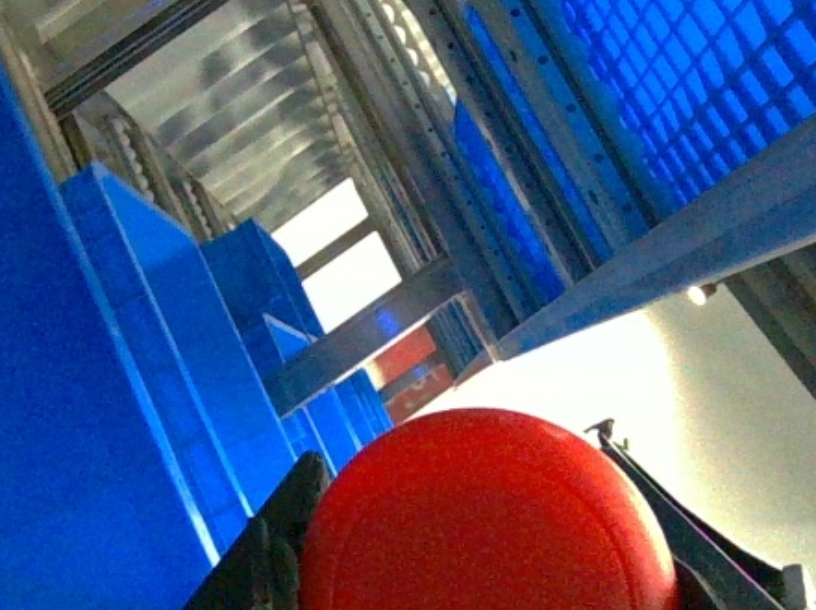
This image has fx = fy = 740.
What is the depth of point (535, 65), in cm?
43.8
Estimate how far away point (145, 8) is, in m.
0.944
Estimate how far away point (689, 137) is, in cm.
35.4
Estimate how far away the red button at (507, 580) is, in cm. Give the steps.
Actual span ≈ 3.7 cm
Opposite edges: (300, 580), (676, 580)
Span in pixels = 676 - 300 = 376 px
Depth = focal length × actual span / span in pixels = 740 × 3.7 / 376 = 7.3 cm
